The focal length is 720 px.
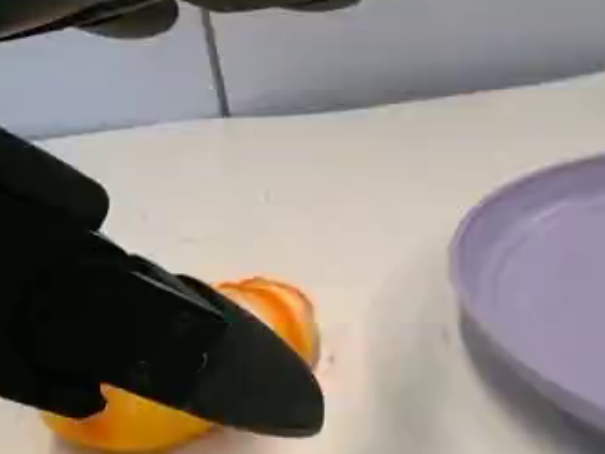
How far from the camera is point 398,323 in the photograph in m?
0.32

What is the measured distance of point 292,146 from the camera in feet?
1.66

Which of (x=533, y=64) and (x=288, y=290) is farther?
(x=533, y=64)

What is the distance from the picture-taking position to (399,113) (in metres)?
0.53

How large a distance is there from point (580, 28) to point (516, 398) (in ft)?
1.21

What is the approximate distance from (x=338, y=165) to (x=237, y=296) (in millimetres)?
210

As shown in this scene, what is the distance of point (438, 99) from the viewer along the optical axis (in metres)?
0.54

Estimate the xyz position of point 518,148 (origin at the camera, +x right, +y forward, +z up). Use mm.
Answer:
(130, 445, 48)

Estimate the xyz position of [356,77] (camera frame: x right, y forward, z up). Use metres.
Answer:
(0.042, 0.563, 0.118)

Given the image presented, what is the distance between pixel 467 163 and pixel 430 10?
15.4cm

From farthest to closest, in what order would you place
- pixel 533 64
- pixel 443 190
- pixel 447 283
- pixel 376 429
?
pixel 533 64 > pixel 443 190 > pixel 447 283 > pixel 376 429

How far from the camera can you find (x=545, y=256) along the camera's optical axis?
0.33 metres

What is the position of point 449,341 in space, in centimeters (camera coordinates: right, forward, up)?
(5.8, 30.1, -4.5)

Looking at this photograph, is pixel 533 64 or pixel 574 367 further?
pixel 533 64

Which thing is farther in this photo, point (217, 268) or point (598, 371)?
point (217, 268)

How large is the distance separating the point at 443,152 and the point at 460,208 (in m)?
0.08

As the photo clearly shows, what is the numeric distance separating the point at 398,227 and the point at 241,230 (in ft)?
0.29

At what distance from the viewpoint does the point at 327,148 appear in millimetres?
492

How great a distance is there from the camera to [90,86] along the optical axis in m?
0.57

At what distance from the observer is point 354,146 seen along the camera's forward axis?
0.49 m

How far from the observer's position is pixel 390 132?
0.50 meters

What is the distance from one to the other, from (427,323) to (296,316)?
64 millimetres

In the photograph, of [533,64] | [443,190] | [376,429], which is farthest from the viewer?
[533,64]
